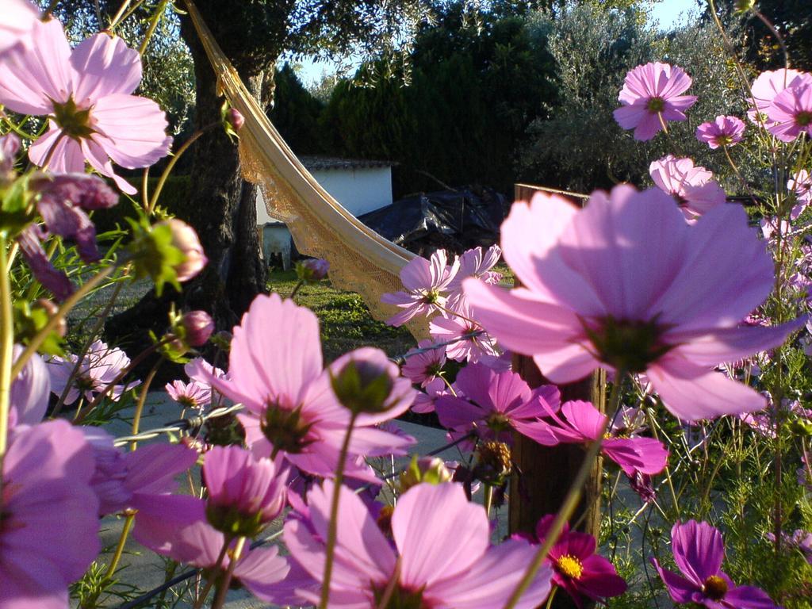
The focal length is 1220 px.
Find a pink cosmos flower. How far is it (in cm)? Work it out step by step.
Location: (635, 296)
Endpoints: (467, 281), (793, 330)
Size in pixels = sqrt((793 - 467)^2 + (330 - 281)^2) = 330 px
Actual size: about 7.5 cm
Depth = focal length * actual size / size in pixels = 1220 * 7.5 / 330 = 27.7 cm
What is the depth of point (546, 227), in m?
0.277
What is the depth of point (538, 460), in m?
0.318
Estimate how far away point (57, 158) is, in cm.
30.5
